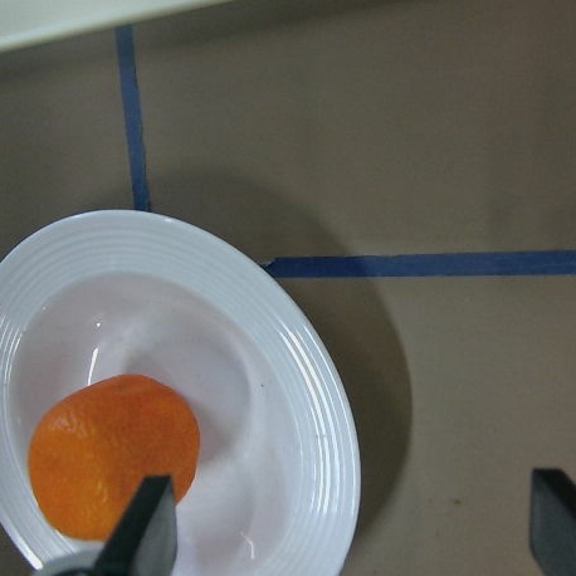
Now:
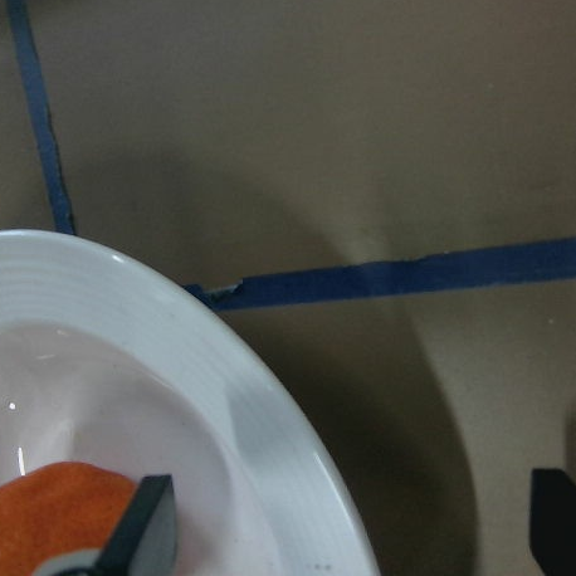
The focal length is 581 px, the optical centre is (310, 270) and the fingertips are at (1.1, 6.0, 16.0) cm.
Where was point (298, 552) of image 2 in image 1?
[306, 430]
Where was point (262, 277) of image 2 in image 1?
[289, 258]
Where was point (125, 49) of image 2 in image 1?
[207, 96]
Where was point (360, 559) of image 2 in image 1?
[348, 430]
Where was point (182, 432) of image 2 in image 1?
[220, 357]
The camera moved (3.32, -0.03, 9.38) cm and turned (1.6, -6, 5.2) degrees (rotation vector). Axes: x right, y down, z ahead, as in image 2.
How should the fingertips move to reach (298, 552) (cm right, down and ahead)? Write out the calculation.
Match in image 1: (306, 430)
Lens distortion: small
Without the rotation = (306, 430) rotated by (-1.6, 6, -5.2) degrees = (383, 446)
Parallax in y = 446 - 552 = -106 px
Pixels from centre = 446 - 270 = 176 px
Depth = (focal length * move down - pixels from centre * move ahead) / parallax = (581 * (-0.03) - 176 * 9.38) / (-106) = (-17.43 - 1650.88) / (-106) = -1668.31 / (-106) = 15.7 cm
Right of the camera = (x - centre x) * depth / focal length = (298 - 310) * 15.7 / 581 = -0.3 cm
Down from the camera = (y - centre y) * depth / focal length = (552 - 270) * 15.7 / 581 = 7.6 cm
Offset = (right, down, depth) - fingertips = (-0.3, 7.6, 15.7) - (1.1, 6.0, 16.0) = (-1.4, 1.6, -0.3) cm
If I closed now, would that point be between the fingertips? maybe
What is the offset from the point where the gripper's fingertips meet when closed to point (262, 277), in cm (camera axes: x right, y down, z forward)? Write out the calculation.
Match in image 1: (289, 258)
Lens distortion: small
Without the rotation = (289, 258) rotated by (-1.6, 6, -5.2) degrees = (350, 273)
Parallax in x = 350 - 262 = 88 px
Pixels from centre = 350 - 310 = 40 px
Depth = (focal length * move right - pixels from centre * move ahead) / parallax = (581 * 3.32 - 40 * 9.38) / 88 = (1928.92 - 375.2) / 88 = 1553.72 / 88 = 17.7 cm
Right of the camera = (x - centre x) * depth / focal length = (262 - 310) * 17.7 / 581 = -1.5 cm
Down from the camera = (y - centre y) * depth / focal length = (277 - 270) * 17.7 / 581 = 0.2 cm
Offset = (right, down, depth) - fingertips = (-1.5, 0.2, 17.7) - (1.1, 6.0, 16.0) = (-2.6, -5.8, 1.7) cm
If I closed now, would that point be between the fingertips? no
